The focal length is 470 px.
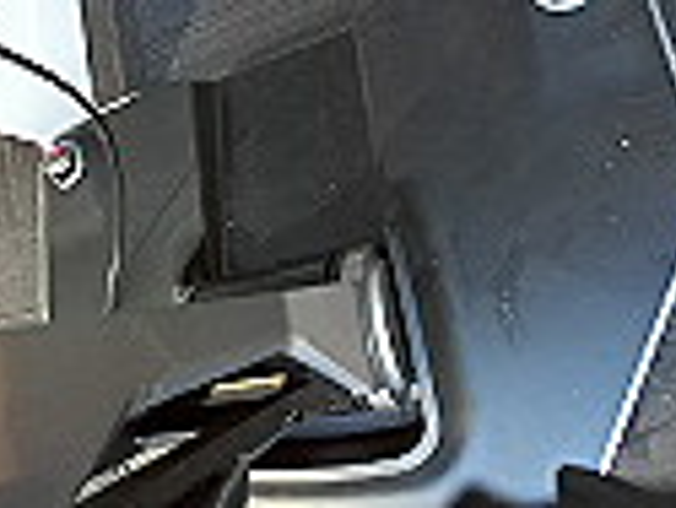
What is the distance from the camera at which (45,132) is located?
2.281 ft

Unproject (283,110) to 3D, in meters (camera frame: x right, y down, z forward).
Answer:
(-0.059, -0.156, 0.514)

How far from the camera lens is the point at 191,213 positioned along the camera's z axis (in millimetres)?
487

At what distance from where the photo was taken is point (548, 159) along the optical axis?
0.380m

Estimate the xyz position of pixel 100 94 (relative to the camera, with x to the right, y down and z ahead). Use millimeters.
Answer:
(-452, -303, 883)

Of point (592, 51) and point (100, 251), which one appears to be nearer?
point (592, 51)

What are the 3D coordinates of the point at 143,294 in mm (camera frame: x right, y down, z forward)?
(-207, 43, 493)

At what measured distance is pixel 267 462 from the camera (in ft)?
1.358

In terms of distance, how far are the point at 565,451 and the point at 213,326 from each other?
0.293 meters

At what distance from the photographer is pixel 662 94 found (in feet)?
1.182

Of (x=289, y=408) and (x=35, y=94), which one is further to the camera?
(x=35, y=94)

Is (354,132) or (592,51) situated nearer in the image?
(592,51)

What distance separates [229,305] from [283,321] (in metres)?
0.049

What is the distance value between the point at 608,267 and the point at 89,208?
0.523m

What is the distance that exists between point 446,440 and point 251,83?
1.386 ft

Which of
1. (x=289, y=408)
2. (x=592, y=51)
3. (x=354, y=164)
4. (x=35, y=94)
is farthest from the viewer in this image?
(x=35, y=94)

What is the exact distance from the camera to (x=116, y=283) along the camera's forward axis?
1.668ft

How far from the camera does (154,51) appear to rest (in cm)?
84.6

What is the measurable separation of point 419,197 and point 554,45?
0.531 feet

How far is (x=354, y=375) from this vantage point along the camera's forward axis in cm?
29.0

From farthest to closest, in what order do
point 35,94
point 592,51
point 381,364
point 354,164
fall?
1. point 35,94
2. point 354,164
3. point 592,51
4. point 381,364

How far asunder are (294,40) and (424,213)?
0.495 metres

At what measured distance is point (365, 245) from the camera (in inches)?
14.45
